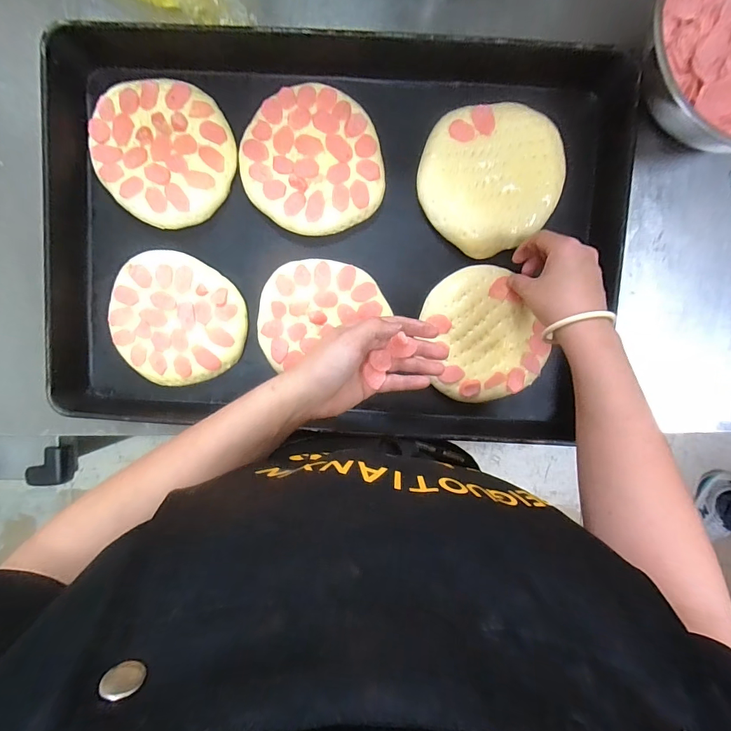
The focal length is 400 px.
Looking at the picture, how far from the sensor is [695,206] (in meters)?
0.45

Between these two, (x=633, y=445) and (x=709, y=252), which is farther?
(x=709, y=252)

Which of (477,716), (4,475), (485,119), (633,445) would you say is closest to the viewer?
(477,716)

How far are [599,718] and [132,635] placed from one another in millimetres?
159

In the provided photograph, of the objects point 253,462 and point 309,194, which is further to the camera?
point 309,194

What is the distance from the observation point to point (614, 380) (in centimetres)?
31.6

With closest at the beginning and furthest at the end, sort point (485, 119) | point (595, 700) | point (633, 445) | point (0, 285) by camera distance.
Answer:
1. point (595, 700)
2. point (633, 445)
3. point (485, 119)
4. point (0, 285)

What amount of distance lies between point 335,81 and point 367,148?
8.9 centimetres

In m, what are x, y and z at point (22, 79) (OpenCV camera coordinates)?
(-0.392, -0.328, 0.471)

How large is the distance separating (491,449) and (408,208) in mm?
1103

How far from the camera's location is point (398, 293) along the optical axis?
0.47m

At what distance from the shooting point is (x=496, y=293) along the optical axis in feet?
1.44

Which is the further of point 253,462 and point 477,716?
point 253,462

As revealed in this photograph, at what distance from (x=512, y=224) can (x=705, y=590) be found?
1.175ft

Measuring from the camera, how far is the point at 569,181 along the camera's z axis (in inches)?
17.92

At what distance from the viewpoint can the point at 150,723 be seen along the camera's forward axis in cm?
10.8

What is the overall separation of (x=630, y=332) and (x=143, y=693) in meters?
0.55

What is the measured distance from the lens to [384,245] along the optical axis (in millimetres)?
468

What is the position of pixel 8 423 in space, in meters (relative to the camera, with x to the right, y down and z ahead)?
(-0.430, 0.070, 0.483)

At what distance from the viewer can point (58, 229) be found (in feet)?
1.43

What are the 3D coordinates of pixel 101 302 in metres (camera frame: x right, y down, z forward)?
(-0.306, -0.072, 0.468)

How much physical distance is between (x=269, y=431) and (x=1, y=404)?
0.40 meters

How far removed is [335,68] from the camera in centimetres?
44.4
